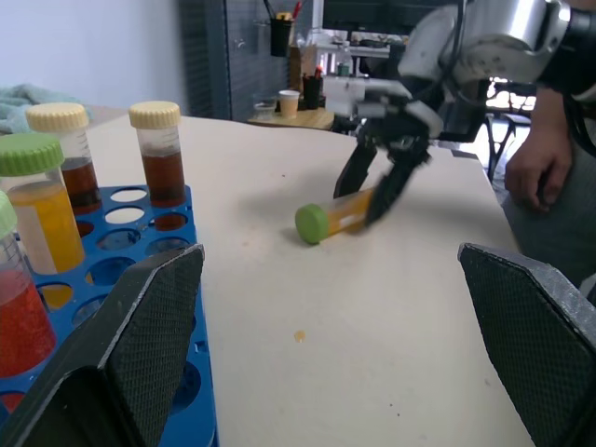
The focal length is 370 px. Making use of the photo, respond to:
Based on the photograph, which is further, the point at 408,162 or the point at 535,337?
the point at 408,162

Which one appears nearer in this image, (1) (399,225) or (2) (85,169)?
(2) (85,169)

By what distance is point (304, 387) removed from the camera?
204 millimetres

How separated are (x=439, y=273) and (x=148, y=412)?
0.28 metres

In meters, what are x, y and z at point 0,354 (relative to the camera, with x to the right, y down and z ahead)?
(-0.120, 0.053, 0.146)

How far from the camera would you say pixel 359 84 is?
294mm

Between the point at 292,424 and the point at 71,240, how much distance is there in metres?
0.16

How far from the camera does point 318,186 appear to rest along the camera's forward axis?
0.43 meters

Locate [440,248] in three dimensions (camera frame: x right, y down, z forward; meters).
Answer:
(0.128, 0.024, 0.333)

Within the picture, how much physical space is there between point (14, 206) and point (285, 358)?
167 millimetres

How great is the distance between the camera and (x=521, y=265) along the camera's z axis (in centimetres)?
7.6

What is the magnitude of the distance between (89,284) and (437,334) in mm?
215

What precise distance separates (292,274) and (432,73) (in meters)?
0.20

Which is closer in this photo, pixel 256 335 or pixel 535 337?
pixel 535 337

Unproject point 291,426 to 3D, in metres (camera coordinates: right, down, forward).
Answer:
(-0.004, 0.104, 0.184)

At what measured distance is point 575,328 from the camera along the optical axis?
6.1cm

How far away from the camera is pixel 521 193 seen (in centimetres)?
56.3

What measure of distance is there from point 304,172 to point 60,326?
13.27 inches

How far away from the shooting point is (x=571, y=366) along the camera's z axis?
6.1 cm

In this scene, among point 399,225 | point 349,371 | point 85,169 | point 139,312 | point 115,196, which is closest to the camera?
point 139,312

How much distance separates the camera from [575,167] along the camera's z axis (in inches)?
21.82

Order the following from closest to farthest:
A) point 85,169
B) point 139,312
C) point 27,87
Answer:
1. point 139,312
2. point 85,169
3. point 27,87

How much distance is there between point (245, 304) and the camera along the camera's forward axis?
0.845 ft
